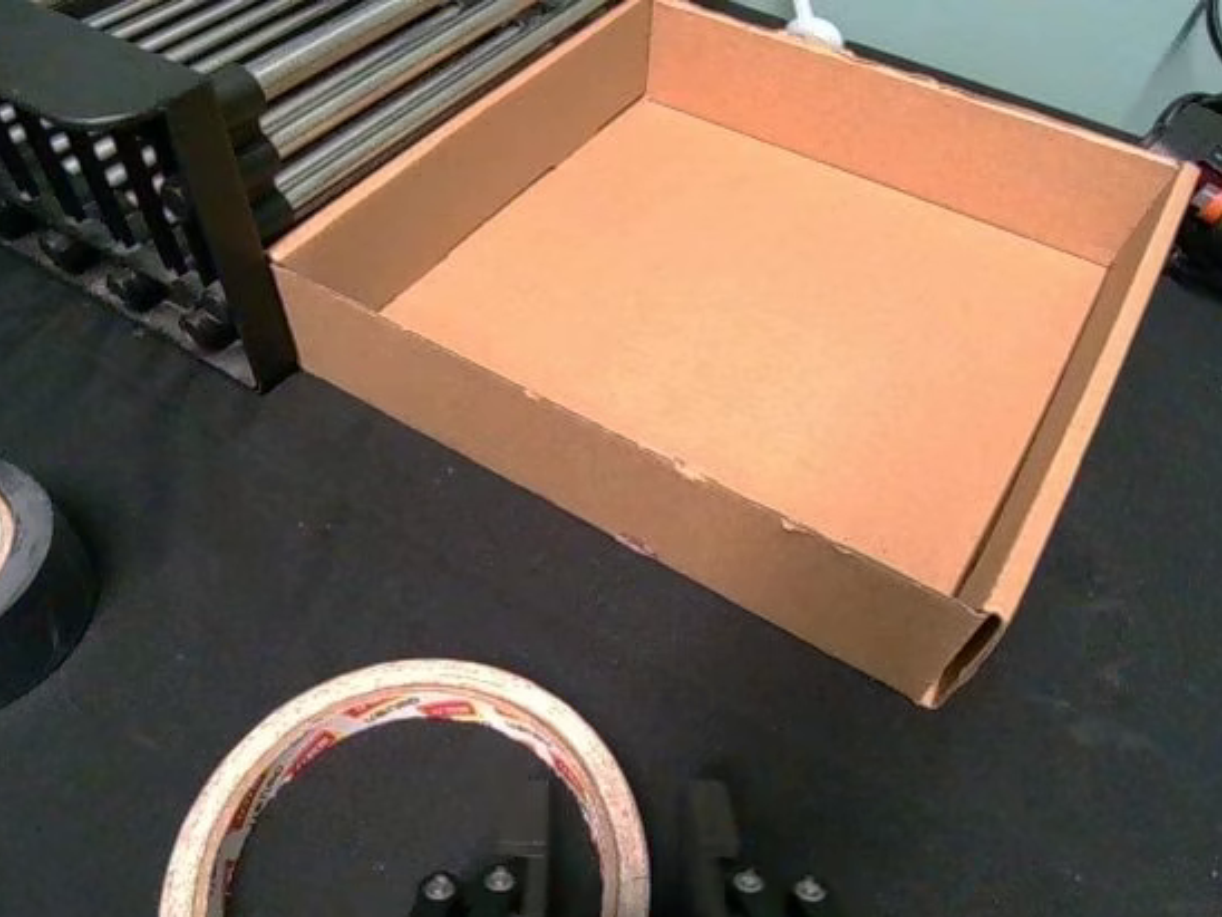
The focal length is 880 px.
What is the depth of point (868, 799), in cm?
18.8
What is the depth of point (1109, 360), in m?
0.211
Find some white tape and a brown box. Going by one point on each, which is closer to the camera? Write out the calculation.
White tape: pixel (471, 692), depth ≈ 19.5 cm
Brown box: pixel (788, 306), depth ≈ 27.9 cm
Compare the depths: 19.5 < 27.9
Answer: white tape
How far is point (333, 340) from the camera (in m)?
0.237
